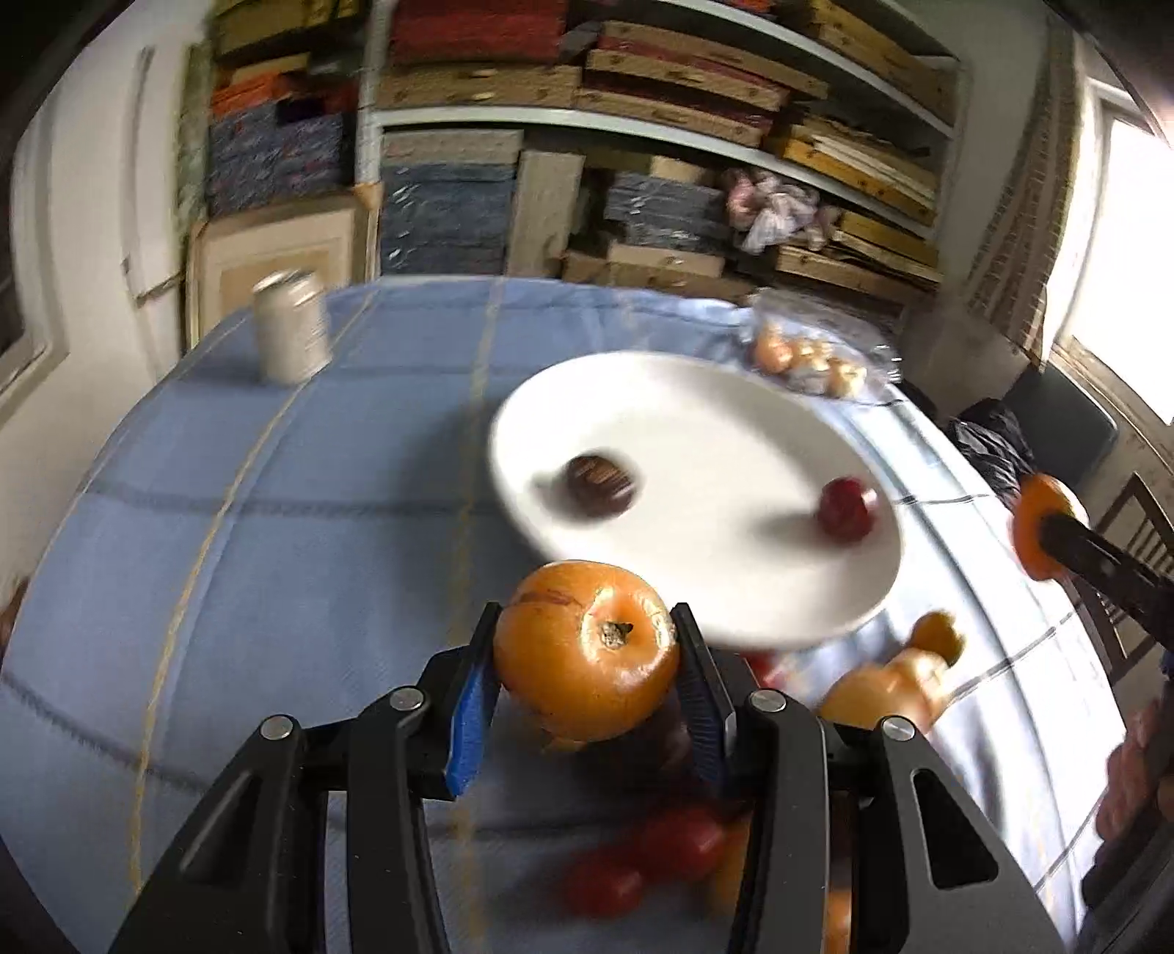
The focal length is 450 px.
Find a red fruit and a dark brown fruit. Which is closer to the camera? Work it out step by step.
Red fruit: at (601, 886), depth: about 10.3 cm
Dark brown fruit: at (601, 488), depth: about 23.0 cm
Compare the depths: 10.3 < 23.0
Closer to the camera: red fruit
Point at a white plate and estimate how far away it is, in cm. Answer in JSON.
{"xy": [731, 461], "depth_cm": 30.4}
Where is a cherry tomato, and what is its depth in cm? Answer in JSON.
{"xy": [845, 514], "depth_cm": 23.8}
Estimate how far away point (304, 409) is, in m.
0.292
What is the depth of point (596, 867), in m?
0.109
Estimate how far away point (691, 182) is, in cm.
109.8
